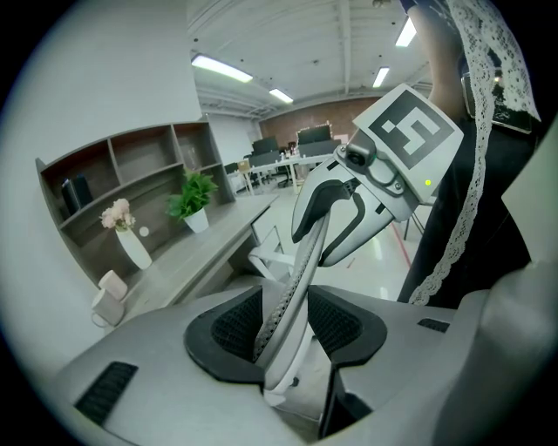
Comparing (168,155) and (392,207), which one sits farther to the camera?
(168,155)

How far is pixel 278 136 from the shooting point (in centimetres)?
487.0

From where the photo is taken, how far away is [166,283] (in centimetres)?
31.0

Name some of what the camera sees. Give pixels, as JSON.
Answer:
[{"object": "backrest", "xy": [300, 260]}]

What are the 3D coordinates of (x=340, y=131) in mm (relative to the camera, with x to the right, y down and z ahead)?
(2137, -3303, 4000)

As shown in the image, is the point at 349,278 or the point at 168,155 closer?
the point at 168,155

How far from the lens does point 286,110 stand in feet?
13.727

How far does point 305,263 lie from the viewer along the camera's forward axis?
0.375 feet

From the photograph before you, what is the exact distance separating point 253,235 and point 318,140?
235.4 cm

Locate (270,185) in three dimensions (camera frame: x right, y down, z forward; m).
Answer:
(-0.349, -1.212, 4.144)

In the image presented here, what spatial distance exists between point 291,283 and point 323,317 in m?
0.036

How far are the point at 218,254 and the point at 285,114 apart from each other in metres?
5.863

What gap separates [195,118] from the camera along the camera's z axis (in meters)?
0.652

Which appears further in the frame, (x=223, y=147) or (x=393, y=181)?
(x=223, y=147)

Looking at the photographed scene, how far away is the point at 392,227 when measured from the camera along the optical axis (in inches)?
49.36

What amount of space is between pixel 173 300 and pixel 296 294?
372 millimetres

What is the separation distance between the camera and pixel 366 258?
1.047 metres

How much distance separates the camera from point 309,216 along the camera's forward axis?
0.156 metres
